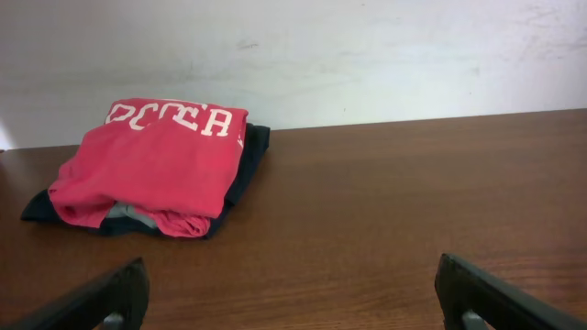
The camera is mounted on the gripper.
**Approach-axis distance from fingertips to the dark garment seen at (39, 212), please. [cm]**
24.9 cm

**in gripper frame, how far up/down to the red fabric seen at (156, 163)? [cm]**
7.7 cm down

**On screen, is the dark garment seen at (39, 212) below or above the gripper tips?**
above

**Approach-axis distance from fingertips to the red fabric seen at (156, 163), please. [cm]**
23.8 cm

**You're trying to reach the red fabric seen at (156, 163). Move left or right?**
left

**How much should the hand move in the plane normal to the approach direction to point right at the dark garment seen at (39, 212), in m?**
0.334 m to the left / 0.153 m down

